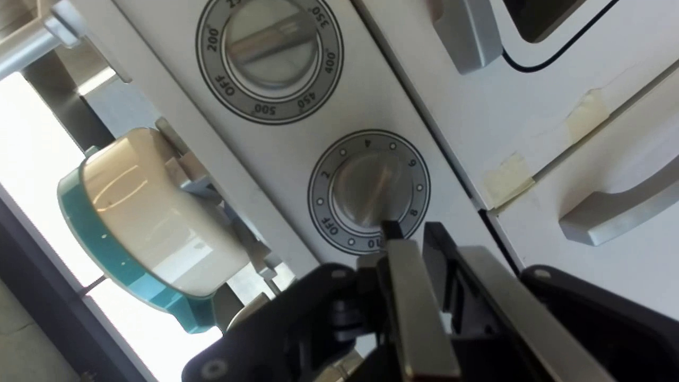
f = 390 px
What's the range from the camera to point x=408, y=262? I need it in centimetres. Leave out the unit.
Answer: 12.4
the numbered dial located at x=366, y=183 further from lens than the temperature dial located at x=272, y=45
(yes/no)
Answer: Yes
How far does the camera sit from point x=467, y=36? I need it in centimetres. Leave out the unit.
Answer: 15.2
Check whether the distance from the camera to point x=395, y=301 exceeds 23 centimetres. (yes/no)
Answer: No
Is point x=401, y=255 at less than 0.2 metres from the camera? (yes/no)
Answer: Yes
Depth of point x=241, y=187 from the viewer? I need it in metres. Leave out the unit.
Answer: 0.154
